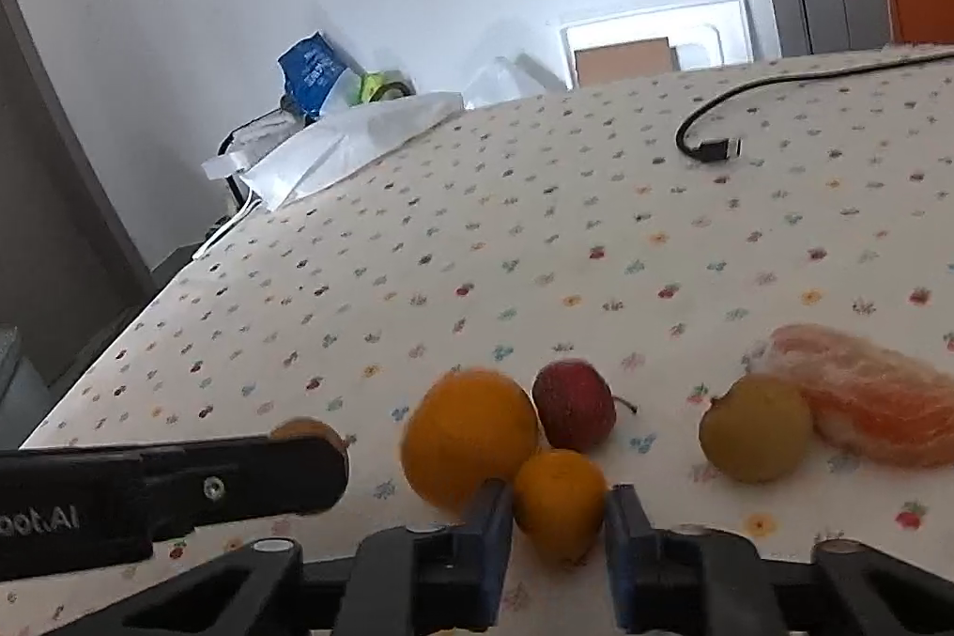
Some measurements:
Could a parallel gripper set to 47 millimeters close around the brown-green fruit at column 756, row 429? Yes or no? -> yes
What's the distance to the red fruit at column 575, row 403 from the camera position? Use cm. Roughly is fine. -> 19 centimeters
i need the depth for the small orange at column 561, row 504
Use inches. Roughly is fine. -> 5 inches
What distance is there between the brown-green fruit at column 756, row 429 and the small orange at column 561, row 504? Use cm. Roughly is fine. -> 6 centimeters
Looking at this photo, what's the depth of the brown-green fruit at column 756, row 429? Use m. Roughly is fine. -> 0.16 meters
